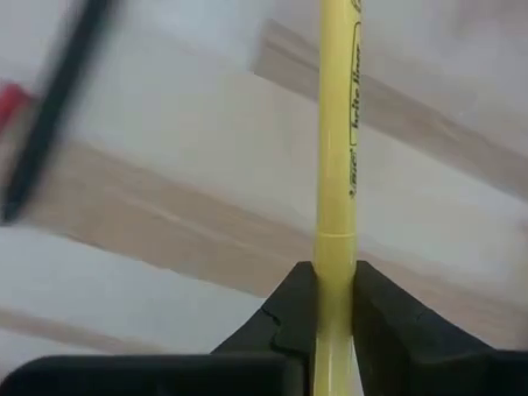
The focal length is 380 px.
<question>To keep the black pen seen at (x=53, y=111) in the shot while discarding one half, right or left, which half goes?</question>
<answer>right</answer>
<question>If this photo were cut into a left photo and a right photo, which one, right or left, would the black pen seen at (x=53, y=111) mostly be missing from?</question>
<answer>right</answer>
